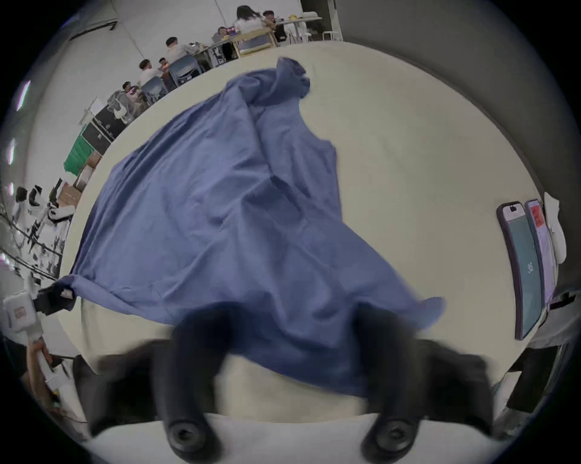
**How far does point <440, 206> lie from the point of view of this shot?
a. 11 cm b. 6 cm**
a. 11 cm

**How far does point <346, 138> lie from the point of view of this shot?
a. 17 cm b. 9 cm**
a. 17 cm

**How far does point <406, 120> lie from the point of view of this shot?
a. 16 cm b. 11 cm**
a. 16 cm

**How far does point <293, 170> lie from the point of view of this shot?
a. 16 cm b. 6 cm c. 9 cm**
a. 16 cm

